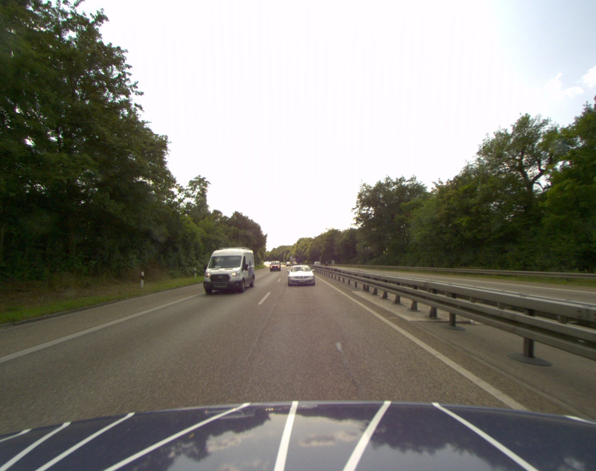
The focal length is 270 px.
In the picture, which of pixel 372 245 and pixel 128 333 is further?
pixel 372 245

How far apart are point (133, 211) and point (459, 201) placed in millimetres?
30909

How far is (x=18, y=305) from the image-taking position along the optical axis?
32.0 feet

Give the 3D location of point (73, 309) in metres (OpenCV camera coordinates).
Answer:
(-8.23, 2.72, 9.71)

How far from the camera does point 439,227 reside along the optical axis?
115ft

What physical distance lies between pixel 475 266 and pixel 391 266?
18.3m

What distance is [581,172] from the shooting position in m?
21.6

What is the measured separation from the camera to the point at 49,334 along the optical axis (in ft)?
21.9

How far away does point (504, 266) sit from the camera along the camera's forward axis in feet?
85.7

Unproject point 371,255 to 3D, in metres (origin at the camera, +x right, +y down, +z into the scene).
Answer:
(18.85, 5.29, 70.05)

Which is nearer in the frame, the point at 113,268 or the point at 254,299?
the point at 254,299

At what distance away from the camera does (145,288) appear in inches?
645

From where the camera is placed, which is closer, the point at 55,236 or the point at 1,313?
the point at 1,313

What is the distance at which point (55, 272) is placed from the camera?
44.3ft

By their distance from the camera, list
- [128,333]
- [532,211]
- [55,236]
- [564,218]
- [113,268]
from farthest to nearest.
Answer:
[532,211], [564,218], [113,268], [55,236], [128,333]

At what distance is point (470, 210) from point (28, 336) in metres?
38.3

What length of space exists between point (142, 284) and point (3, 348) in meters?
10.6

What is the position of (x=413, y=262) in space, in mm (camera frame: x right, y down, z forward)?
(18903, 4537, 44809)

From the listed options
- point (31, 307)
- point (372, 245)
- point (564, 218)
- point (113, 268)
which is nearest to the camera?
point (31, 307)

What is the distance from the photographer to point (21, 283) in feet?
37.4

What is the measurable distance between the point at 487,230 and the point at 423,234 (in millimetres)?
9527

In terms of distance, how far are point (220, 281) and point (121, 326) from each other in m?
6.13

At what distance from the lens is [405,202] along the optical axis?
2184 inches
